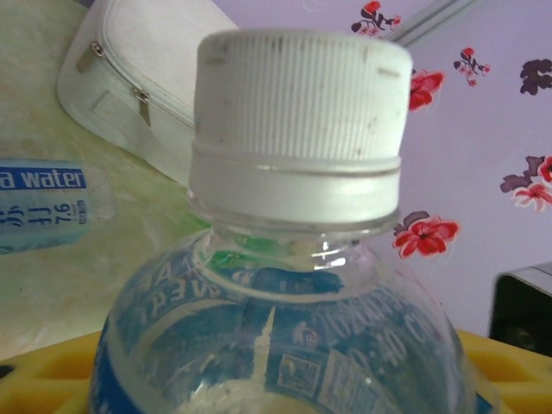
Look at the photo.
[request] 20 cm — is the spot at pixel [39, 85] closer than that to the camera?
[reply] no
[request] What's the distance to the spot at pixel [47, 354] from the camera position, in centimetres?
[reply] It's 7.1 cm away.
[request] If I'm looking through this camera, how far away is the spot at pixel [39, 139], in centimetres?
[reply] It's about 28.7 cm away.
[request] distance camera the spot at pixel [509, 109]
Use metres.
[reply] Approximately 0.557 m.
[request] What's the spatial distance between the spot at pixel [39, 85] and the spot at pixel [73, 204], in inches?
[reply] About 6.0 in.
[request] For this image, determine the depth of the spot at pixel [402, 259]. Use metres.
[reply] Around 0.646 m.
